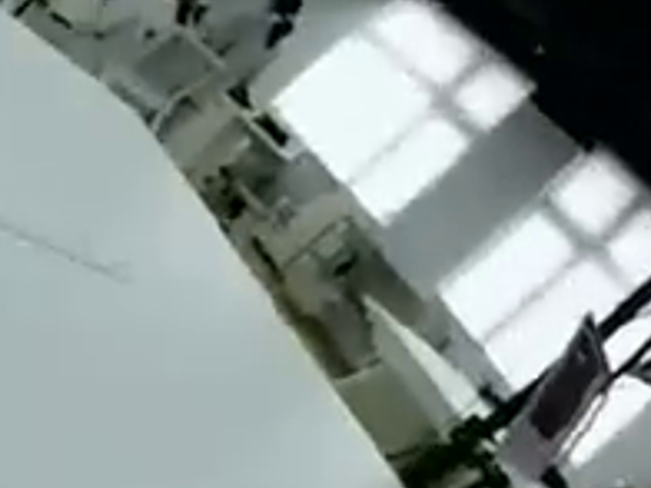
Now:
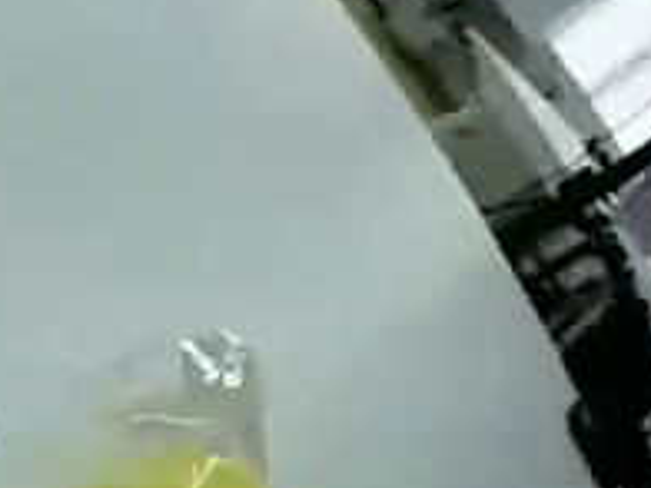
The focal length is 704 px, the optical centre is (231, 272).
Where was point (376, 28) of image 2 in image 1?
[276, 291]
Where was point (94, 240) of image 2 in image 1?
[159, 479]
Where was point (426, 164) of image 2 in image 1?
[341, 424]
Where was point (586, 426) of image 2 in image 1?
out of view
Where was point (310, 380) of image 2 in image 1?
out of view
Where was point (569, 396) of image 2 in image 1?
out of view
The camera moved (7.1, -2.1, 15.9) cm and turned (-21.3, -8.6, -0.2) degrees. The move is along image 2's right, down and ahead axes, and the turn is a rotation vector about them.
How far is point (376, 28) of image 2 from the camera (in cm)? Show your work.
In image 1: (276, 291)
Lens distortion: too large to triangulate
Depth by eye ≈ 448.4 cm
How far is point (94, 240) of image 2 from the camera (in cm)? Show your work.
In image 1: (159, 479)
Lens distortion: too large to triangulate
Depth by eye ≈ 26.0 cm
